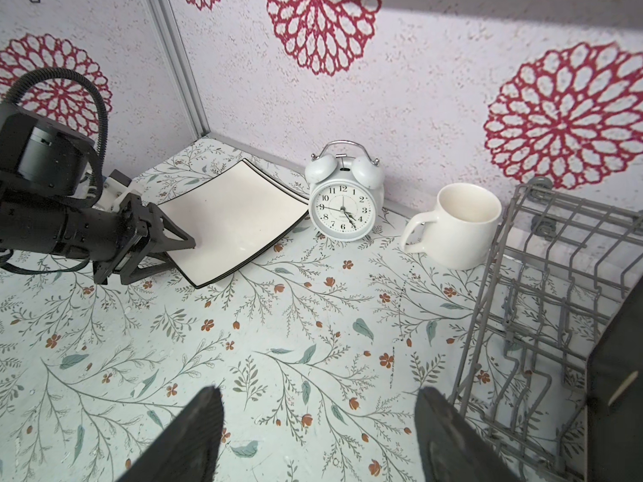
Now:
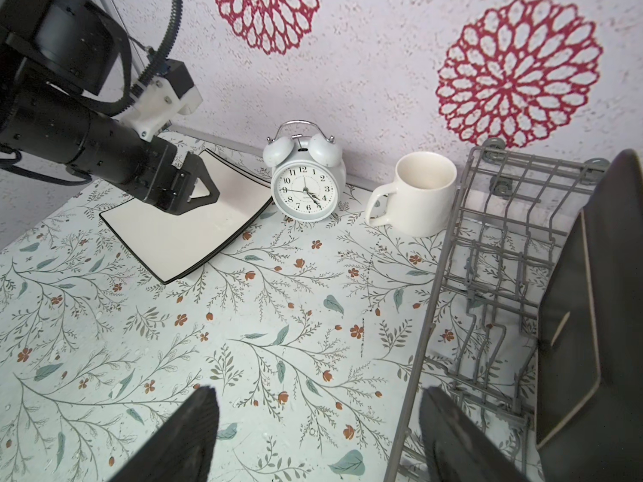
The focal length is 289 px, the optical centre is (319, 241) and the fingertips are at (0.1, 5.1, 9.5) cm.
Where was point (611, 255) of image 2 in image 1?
out of view
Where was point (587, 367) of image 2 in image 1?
out of view
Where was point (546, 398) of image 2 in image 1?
[600, 464]
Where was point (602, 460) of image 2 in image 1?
out of view
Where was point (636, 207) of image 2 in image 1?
out of view
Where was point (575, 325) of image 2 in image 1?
[641, 387]
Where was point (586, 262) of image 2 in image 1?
out of view
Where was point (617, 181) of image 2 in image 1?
out of view
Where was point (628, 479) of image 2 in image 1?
out of view
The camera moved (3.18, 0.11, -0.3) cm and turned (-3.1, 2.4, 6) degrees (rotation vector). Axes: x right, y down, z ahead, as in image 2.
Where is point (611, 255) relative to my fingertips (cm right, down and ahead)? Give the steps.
Same point in image 1: out of view, so can't triangulate
Depth by eye ≈ 17.6 cm
Right of the camera = (x - centre x) × depth / focal length = (611 - 319) × 17.6 / 289 = 17.8 cm
Down from the camera = (y - centre y) × depth / focal length = (255 - 241) × 17.6 / 289 = 0.9 cm
From the fingertips = (right, down, depth) - fingertips = (17.8, 0.9, 17.6) - (0.1, 5.1, 9.5) = (17.7, -4.2, 8.1) cm
Between the fingers? no
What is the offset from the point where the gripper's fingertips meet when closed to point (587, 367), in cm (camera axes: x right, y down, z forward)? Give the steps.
Same point in image 1: out of view, so can't triangulate
Depth by eye ≈ 16.9 cm
Right of the camera ≈ 15.7 cm
Down from the camera ≈ 6.9 cm
From the fingertips = (right, down, depth) - fingertips = (15.7, 6.9, 16.9) - (0.1, 5.1, 9.5) = (15.6, 1.8, 7.4) cm
Between the fingers? no
